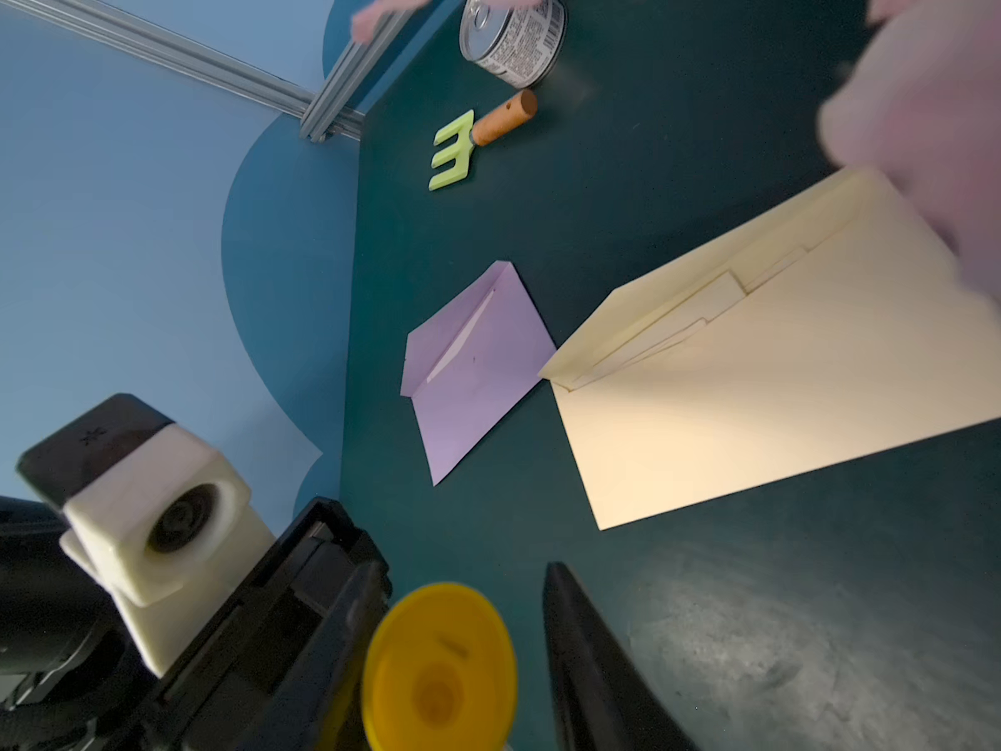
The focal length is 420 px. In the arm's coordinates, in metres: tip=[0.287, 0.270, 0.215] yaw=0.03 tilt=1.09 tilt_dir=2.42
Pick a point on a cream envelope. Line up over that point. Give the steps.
Cream envelope: pixel (805, 345)
Where the gripper would land: (798, 507)
Offset right in the picture: about 0.013 m
Offset up in the picture: about 0.076 m
Picture right, in the arm's axes = (cos(yaw), sin(yaw)) = (cos(0.03), sin(0.03)) = (1.000, 0.030)
Picture up, in the arm's axes = (-sin(yaw), cos(yaw)) = (-0.030, 1.000)
Move = offset right * picture right + offset up * picture up = 0.013 * (1.000, 0.030) + 0.076 * (-0.030, 1.000) = (0.011, 0.076) m
Target = tip + move = (0.287, 0.270) + (0.011, 0.076) = (0.298, 0.346) m
Distance to move = sqrt(0.011^2 + 0.076^2) = 0.077 m
Lined up already (within 0.02 m)? 0.077 >= 0.02, so no
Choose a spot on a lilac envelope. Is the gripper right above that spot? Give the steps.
Lilac envelope: pixel (480, 350)
Where the gripper would land: (798, 507)
Offset right in the picture: about -0.247 m
Offset up in the picture: about 0.112 m
Picture right, in the arm's axes = (cos(yaw), sin(yaw)) = (cos(0.03), sin(0.03)) = (1.000, 0.030)
Picture up, in the arm's axes = (-sin(yaw), cos(yaw)) = (-0.030, 1.000)
Move = offset right * picture right + offset up * picture up = -0.247 * (1.000, 0.030) + 0.112 * (-0.030, 1.000) = (-0.250, 0.105) m
Target = tip + move = (0.287, 0.270) + (-0.250, 0.105) = (0.037, 0.375) m
Distance to move = sqrt((-0.250)^2 + 0.105^2) = 0.271 m
Lined up (within 0.02 m)? 0.271 >= 0.02, so no
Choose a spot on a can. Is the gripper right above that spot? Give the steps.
Can: pixel (509, 37)
Where the gripper would land: (798, 507)
Offset right in the picture: about -0.138 m
Offset up in the picture: about 0.336 m
Picture right, in the arm's axes = (cos(yaw), sin(yaw)) = (cos(0.03), sin(0.03)) = (1.000, 0.030)
Picture up, in the arm's axes = (-sin(yaw), cos(yaw)) = (-0.030, 1.000)
Move = offset right * picture right + offset up * picture up = -0.138 * (1.000, 0.030) + 0.336 * (-0.030, 1.000) = (-0.148, 0.332) m
Target = tip + move = (0.287, 0.270) + (-0.148, 0.332) = (0.139, 0.602) m
Distance to move = sqrt((-0.148)^2 + 0.332^2) = 0.363 m
Lined up (within 0.02 m)? 0.363 >= 0.02, so no
